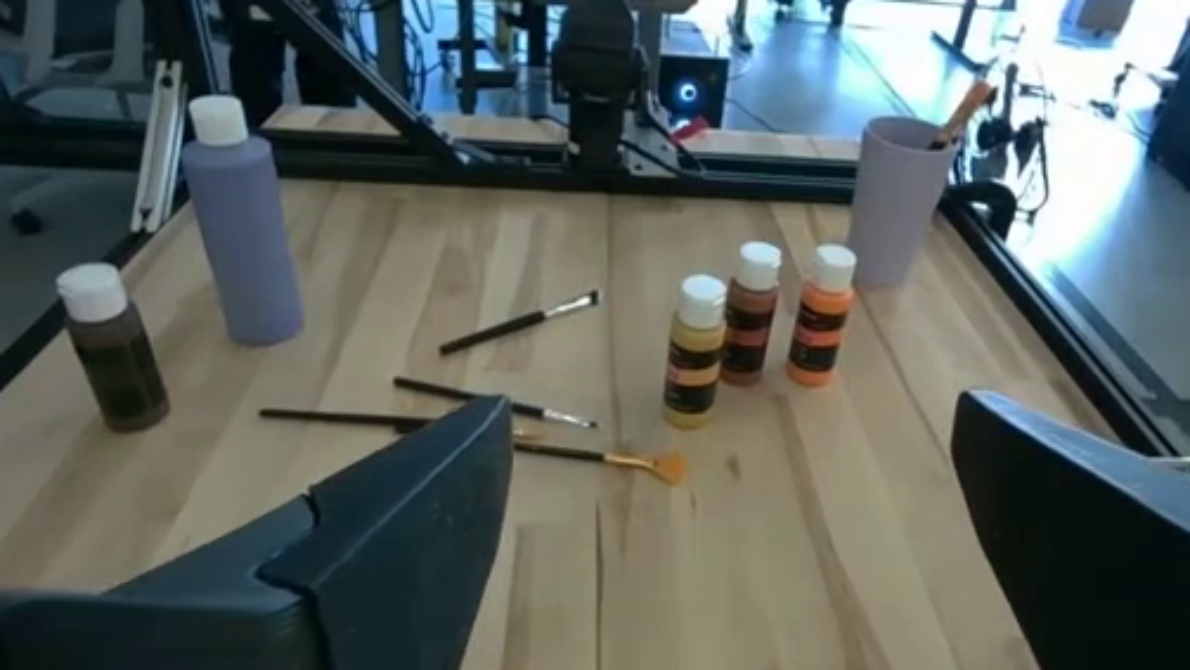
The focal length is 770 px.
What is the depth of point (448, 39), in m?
2.962
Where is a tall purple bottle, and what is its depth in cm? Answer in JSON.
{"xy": [228, 157], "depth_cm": 45.4}
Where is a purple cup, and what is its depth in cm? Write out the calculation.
Pixel: (902, 169)
Opposite edges: (885, 285), (913, 120)
Apparent size = sqrt((913 - 885)^2 + (285 - 120)^2) = 167 px
Physical size ≈ 14.1 cm
Distance from the camera = focal length * physical size / apparent size = 770 * 14.1 / 167 = 65.0 cm
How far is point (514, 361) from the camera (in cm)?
53.6
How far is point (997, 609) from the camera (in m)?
0.402
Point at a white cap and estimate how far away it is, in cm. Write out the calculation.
Pixel: (93, 292)
Opposite edges: (83, 266), (101, 320)
Apparent size = sqrt((101 - 83)^2 + (320 - 266)^2) = 57 px
Physical size ≈ 3.0 cm
Distance from the camera = focal length * physical size / apparent size = 770 * 3.0 / 57 = 40.5 cm
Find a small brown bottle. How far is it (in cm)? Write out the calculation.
Pixel: (112, 346)
Opposite edges: (78, 265), (147, 426)
Apparent size = sqrt((147 - 78)^2 + (426 - 265)^2) = 175 px
Physical size ≈ 10.1 cm
Distance from the camera = focal length * physical size / apparent size = 770 * 10.1 / 175 = 44.4 cm
